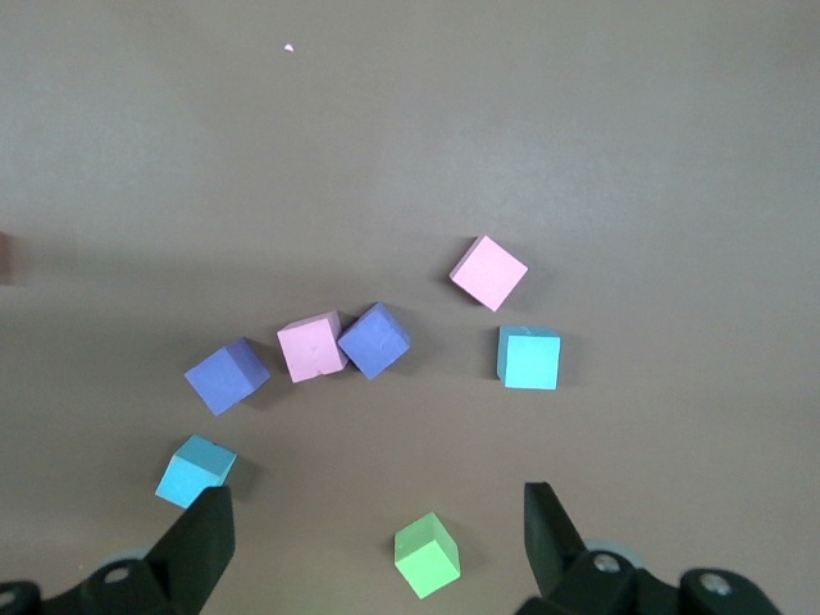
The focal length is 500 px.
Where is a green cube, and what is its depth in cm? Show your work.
Location: (428, 564)
Edges: (408, 527), (444, 584)
Apparent size = √((444 − 408)² + (584 − 527)²) = 67 px
Actual size ≈ 8.0 cm
Depth = focal length × actual size / apparent size = 500 × 8.0 / 67 = 59.7 cm
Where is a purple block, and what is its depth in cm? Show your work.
Location: (232, 372)
Edges: (200, 395), (257, 356)
Apparent size = √((257 − 200)² + (395 − 356)²) = 69 px
Actual size ≈ 7.7 cm
Depth = focal length × actual size / apparent size = 500 × 7.7 / 69 = 55.8 cm
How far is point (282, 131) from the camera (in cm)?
57.5
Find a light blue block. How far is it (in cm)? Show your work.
Location: (528, 349)
Edges: (499, 355), (559, 359)
Apparent size = √((559 − 499)² + (359 − 355)²) = 60 px
Actual size ≈ 6.7 cm
Depth = focal length × actual size / apparent size = 500 × 6.7 / 60 = 55.8 cm
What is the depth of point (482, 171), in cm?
57.9
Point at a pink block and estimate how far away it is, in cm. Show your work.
Location: (488, 272)
Edges: (466, 255), (511, 290)
Apparent size = √((511 − 466)² + (290 − 255)²) = 57 px
Actual size ≈ 6.3 cm
Depth = focal length × actual size / apparent size = 500 × 6.3 / 57 = 55.3 cm
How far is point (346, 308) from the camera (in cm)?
60.9
